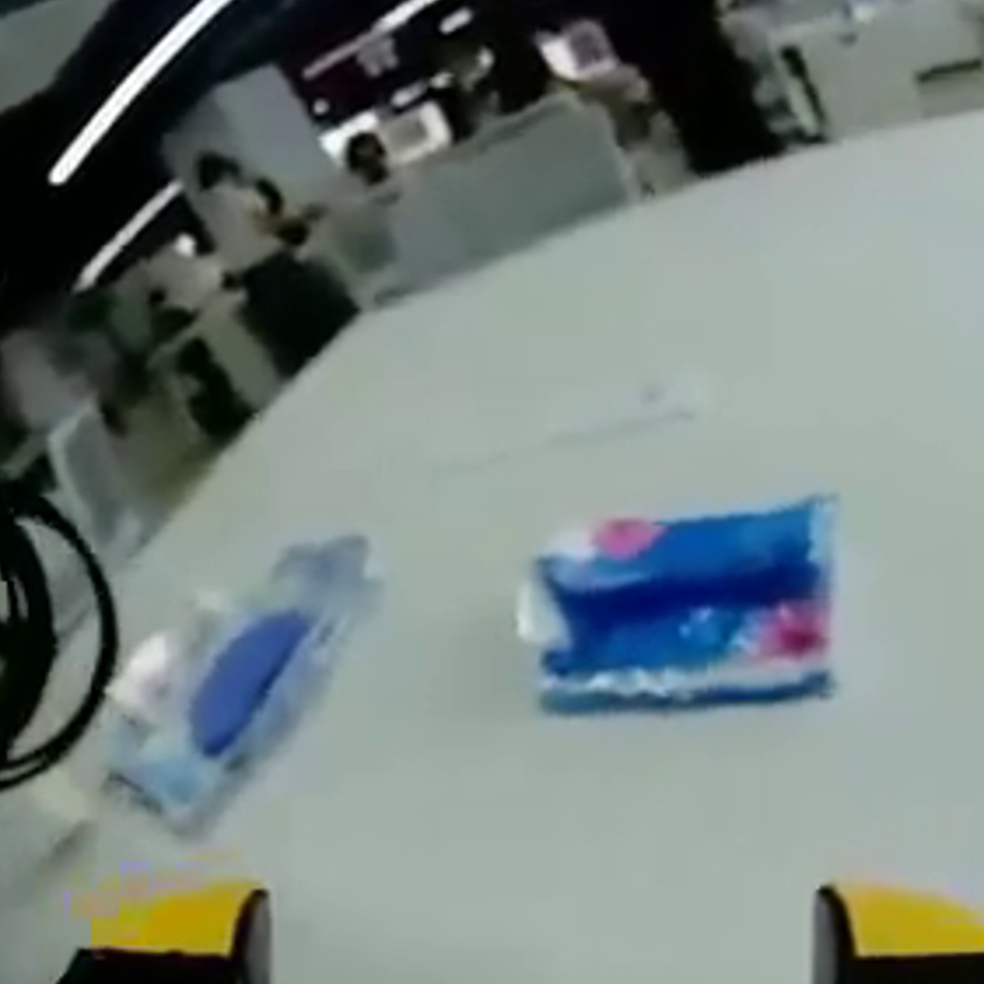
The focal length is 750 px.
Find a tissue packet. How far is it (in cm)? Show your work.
Location: (688, 604)
Endpoints: (519, 628), (833, 595)
Size in the image = √((833 - 519)² + (628 - 595)²) = 316 px
True size ≈ 13.7 cm
Distance = focal length × true size / size in the image = 750 × 13.7 / 316 = 32.5 cm
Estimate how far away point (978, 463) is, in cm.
29.4
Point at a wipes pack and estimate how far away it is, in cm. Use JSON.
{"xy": [236, 681], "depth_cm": 45.5}
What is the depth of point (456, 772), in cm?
32.2
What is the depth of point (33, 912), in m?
0.396
